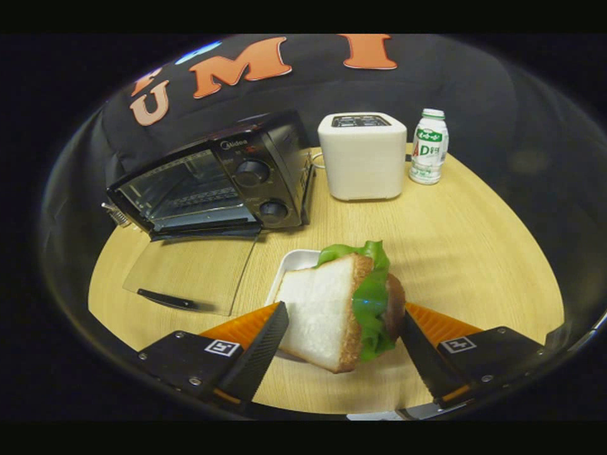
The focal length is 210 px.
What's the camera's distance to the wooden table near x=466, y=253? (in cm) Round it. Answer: Approximately 21 centimeters
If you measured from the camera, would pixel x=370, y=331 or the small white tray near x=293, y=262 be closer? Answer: Pixel x=370, y=331
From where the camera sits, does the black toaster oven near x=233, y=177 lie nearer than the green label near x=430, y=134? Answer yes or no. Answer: Yes
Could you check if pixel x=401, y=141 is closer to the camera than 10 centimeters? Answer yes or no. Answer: No
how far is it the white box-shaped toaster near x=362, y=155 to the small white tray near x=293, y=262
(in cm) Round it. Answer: Approximately 18 centimeters
